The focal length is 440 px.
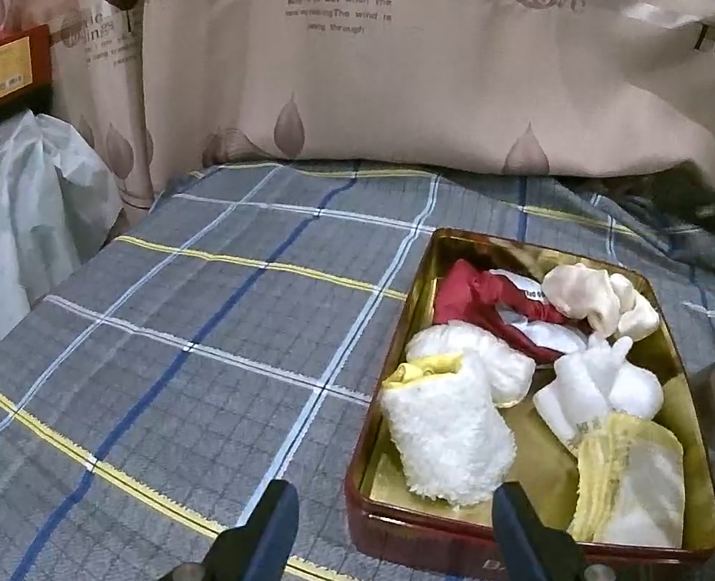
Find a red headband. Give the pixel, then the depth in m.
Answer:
(477,300), 0.272 m

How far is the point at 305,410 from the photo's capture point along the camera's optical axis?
0.825 feet

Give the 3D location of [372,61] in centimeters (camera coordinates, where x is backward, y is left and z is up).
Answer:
(-42.9, -1.1, 24.8)

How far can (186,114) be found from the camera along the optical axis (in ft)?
1.844

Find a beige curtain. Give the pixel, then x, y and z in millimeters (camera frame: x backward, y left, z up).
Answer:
(474,56), at (-405, -113, 250)

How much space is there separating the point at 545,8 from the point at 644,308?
13.32 inches

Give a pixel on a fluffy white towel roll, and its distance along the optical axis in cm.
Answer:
(449, 432), 19.0 cm

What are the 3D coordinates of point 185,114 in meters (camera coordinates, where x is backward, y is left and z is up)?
(-0.561, 0.244, 0.259)

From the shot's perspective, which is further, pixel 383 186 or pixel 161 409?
pixel 383 186

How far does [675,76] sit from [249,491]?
56.5 cm

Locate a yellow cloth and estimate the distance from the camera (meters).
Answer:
(631, 486), 0.156 meters

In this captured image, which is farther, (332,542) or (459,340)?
(459,340)

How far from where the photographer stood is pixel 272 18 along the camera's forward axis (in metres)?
0.487

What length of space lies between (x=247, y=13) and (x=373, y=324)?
1.558 feet

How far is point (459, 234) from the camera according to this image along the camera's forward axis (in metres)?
0.332

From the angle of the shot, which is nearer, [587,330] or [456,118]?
[587,330]

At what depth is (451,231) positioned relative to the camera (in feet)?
1.093

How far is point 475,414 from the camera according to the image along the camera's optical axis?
192 mm

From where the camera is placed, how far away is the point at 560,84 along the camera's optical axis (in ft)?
1.334

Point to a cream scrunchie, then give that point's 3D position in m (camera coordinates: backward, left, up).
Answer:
[599, 300], at (-0.256, -0.156, -0.001)

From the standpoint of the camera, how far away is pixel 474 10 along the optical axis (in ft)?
1.232

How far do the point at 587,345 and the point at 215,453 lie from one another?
0.782ft
